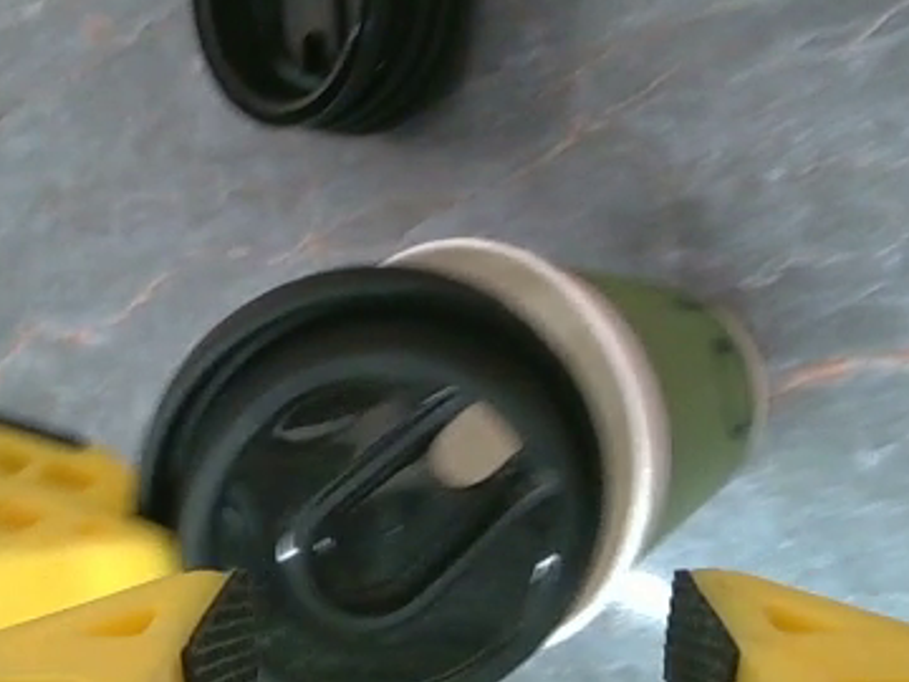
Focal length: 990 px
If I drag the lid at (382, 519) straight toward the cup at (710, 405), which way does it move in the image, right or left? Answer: right
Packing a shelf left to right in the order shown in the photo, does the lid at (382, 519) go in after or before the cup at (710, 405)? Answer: before
